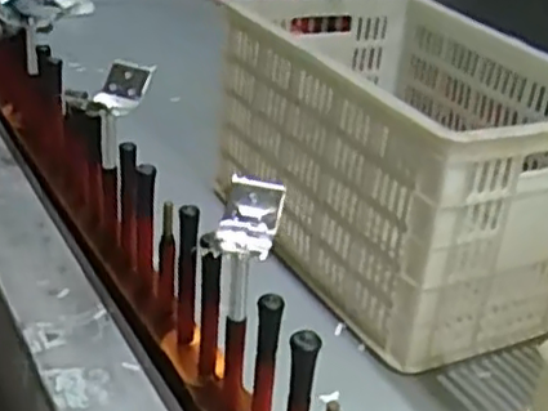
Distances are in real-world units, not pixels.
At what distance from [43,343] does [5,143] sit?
0.44 metres

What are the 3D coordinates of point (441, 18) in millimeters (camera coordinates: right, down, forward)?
(210, -234, 1047)

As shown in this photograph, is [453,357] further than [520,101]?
No

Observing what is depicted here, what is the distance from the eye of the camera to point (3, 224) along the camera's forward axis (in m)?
0.98

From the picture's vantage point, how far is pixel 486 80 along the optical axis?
101.7cm

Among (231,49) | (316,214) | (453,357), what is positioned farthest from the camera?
(231,49)

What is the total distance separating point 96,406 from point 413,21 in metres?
0.64

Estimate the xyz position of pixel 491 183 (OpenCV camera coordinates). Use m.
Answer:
(0.195, -0.020, 0.744)

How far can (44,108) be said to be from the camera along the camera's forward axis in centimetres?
108.9

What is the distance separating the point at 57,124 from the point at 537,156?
600 mm

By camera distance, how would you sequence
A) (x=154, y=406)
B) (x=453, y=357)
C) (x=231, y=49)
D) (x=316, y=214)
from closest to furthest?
1. (x=154, y=406)
2. (x=453, y=357)
3. (x=316, y=214)
4. (x=231, y=49)

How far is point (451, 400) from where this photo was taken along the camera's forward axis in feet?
2.69

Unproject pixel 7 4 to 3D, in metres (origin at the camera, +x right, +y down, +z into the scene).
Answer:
(-0.316, -0.240, 1.042)

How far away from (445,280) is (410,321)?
55 millimetres

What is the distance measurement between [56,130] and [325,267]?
1.306ft

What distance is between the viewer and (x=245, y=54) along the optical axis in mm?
1007

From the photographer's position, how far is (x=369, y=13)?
109.1cm

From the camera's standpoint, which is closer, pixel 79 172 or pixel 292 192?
pixel 292 192

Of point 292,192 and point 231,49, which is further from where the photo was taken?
point 231,49

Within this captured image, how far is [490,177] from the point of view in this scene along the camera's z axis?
740mm

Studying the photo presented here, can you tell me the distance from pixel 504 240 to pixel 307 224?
23.4cm

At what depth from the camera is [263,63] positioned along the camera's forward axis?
981mm

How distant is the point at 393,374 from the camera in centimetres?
83.1
